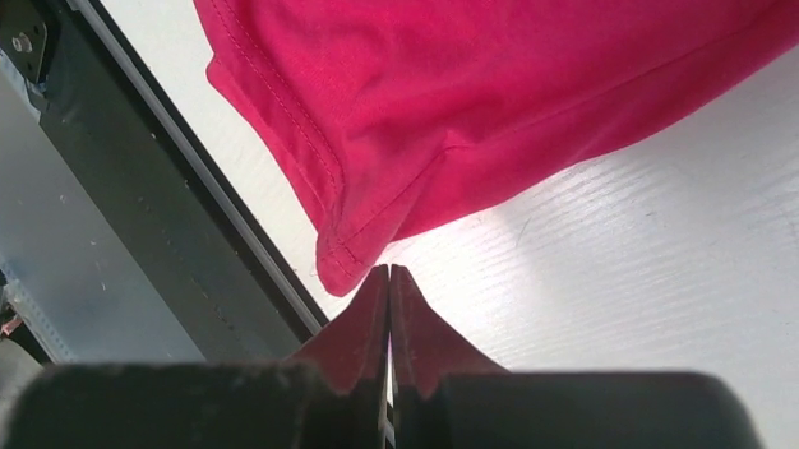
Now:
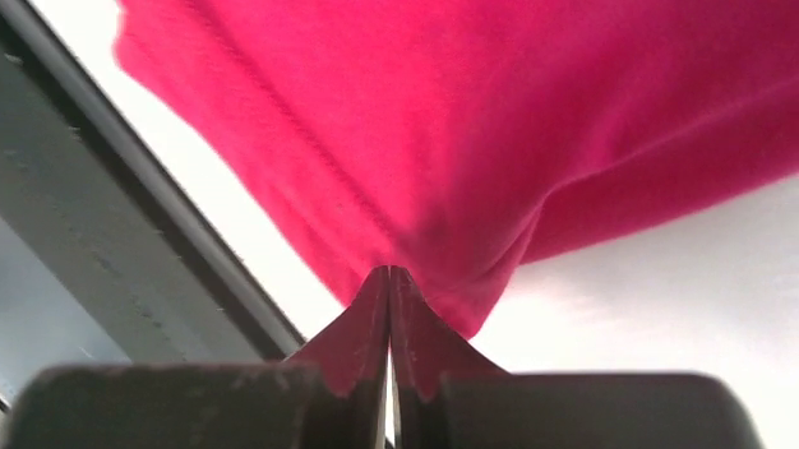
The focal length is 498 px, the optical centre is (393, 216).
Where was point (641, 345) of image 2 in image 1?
[544, 316]
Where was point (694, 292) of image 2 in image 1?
[565, 275]
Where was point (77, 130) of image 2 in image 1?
[187, 182]
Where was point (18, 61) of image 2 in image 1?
[156, 138]
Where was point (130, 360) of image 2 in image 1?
[207, 360]
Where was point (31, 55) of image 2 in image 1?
[165, 133]
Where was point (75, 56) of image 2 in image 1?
[193, 134]
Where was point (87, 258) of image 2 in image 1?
[184, 275]
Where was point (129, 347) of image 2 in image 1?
[207, 349]
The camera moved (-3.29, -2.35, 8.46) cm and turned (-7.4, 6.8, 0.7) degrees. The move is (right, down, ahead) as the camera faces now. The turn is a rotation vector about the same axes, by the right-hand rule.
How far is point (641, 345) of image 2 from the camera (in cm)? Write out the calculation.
In image 1: (544, 316)
Lens distortion: small
With the camera's turn undone = (544, 316) rotated by (7.4, -6.8, -0.7) degrees = (480, 247)
Parallax in x = 480 − 641 = -161 px
Pixels from centre = 480 − 393 = 87 px
Depth = (focal length × move right − pixels from centre × move ahead) / parallax = (498 × (-3.29) − 87 × 8.46) / (-161) = (-1638.42 − 736.02) / (-161) = -2374.44 / (-161) = 14.7 cm
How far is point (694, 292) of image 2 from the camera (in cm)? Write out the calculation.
In image 1: (565, 275)
Lens distortion: small
With the camera's turn undone = (565, 275) rotated by (7.4, -6.8, -0.7) degrees = (501, 208)
Parallax in x = 501 − 694 = -193 px
Pixels from centre = 501 − 393 = 108 px
Depth = (focal length × move right − pixels from centre × move ahead) / parallax = (498 × (-3.29) − 108 × 8.46) / (-193) = (-1638.42 − 913.68) / (-193) = -2552.1 / (-193) = 13.2 cm
